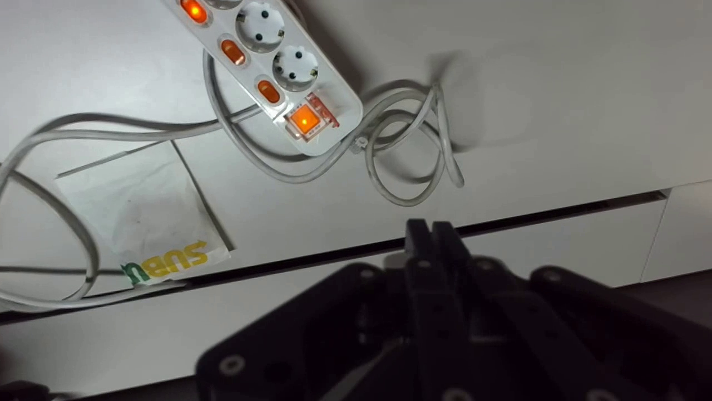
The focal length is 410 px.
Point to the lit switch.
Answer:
(193, 10)

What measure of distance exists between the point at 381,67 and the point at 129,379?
545 mm

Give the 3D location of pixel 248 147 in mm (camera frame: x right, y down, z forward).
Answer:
(-114, -57, 422)

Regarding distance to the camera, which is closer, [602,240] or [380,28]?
[380,28]

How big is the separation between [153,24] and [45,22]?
8.5 centimetres

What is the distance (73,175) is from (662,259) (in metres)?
0.800

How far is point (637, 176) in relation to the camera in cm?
53.8

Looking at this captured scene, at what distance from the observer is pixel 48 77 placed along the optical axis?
368 mm

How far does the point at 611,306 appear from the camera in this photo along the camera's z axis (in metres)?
0.107

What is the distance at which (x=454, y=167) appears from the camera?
42.5 cm

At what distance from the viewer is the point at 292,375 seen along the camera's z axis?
0.086 m

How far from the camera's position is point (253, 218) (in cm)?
47.5

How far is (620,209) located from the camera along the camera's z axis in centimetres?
56.5

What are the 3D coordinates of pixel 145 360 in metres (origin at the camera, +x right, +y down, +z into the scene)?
(-0.294, 0.217, 0.563)

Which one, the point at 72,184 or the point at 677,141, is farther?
the point at 677,141

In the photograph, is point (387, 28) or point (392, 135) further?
point (392, 135)

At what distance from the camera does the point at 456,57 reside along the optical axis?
416mm

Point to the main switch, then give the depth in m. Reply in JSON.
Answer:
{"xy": [305, 118], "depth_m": 0.374}

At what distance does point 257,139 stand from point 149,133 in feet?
0.336
